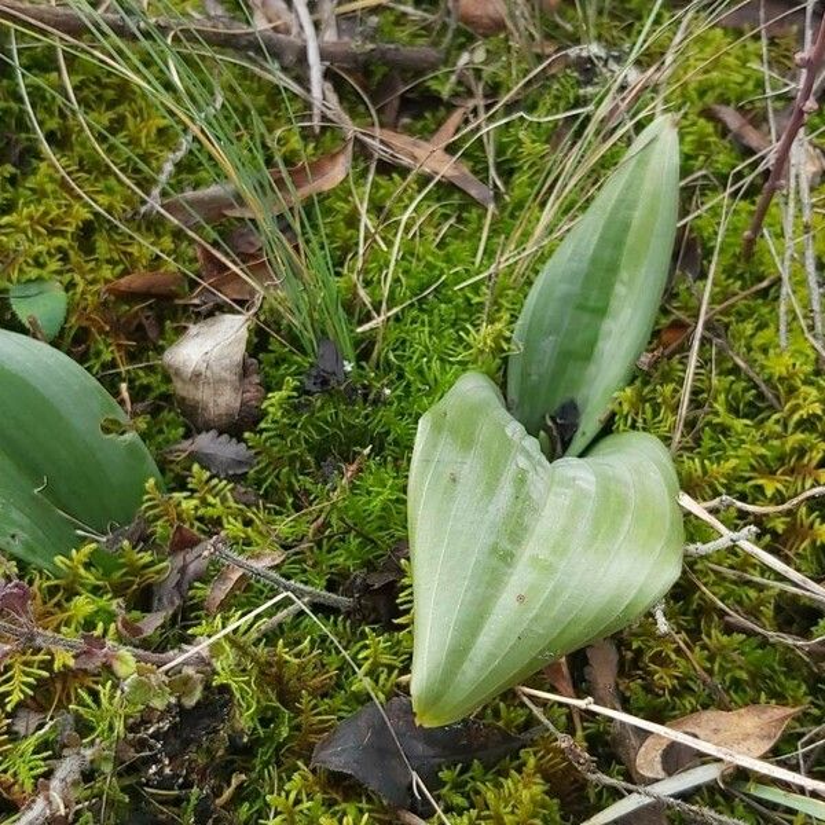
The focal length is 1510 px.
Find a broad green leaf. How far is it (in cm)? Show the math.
Location: (524, 546)
Opposite edges: (414, 706), (626, 433)
Size in pixels = √((626 - 414)² + (706 - 433)²) = 346 px
Actual size ≈ 7.0 cm
Distance = focal length × actual size / size in pixels = 1510 × 7.0 / 346 = 30.5 cm
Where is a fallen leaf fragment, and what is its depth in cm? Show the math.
Location: (417, 744)
Opposite edges: (312, 755), (527, 741)
Size in pixels = √((527 - 312)² + (755 - 741)²) = 215 px
Actual size ≈ 4.7 cm
Distance = focal length × actual size / size in pixels = 1510 × 4.7 / 215 = 33.0 cm
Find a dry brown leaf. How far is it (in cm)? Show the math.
Location: (282, 184)
Opposite edges: (171, 215), (349, 165)
Size in pixels = √((349 - 171)² + (215 - 165)²) = 185 px
Actual size ≈ 5.4 cm
Distance = focal length × actual size / size in pixels = 1510 × 5.4 / 185 = 44.1 cm
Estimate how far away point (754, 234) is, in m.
0.427
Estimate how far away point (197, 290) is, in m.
0.426
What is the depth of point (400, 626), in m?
0.363
